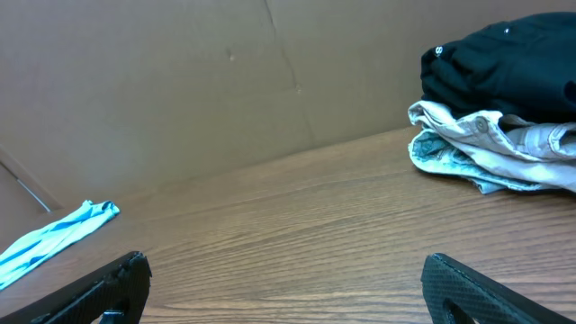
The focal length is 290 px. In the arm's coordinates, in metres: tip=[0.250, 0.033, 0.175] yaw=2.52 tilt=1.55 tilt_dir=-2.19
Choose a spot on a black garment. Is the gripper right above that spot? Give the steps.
Black garment: pixel (502, 70)
Where the gripper would land: below the image
Gap right in the image ~ 0.227 m
Gap up in the image ~ 0.251 m
Image right, in the arm's axes = (cos(yaw), sin(yaw)) = (cos(2.52), sin(2.52)) = (-0.813, 0.582)
Image up, in the arm's axes = (-sin(yaw), cos(yaw)) = (-0.582, -0.813)
Move = gap right * image right + gap up * image up = 0.227 * (-0.813, 0.582) + 0.251 * (-0.582, -0.813) = (-0.331, -0.072) m
Goal = tip + move = (0.250, 0.033) + (-0.331, -0.072) = (-0.081, -0.039) m
Distance to move = sqrt((-0.331)**2 + (-0.072)**2) = 0.339 m
Lined up (within 0.02 m)? 0.339 >= 0.02, so no
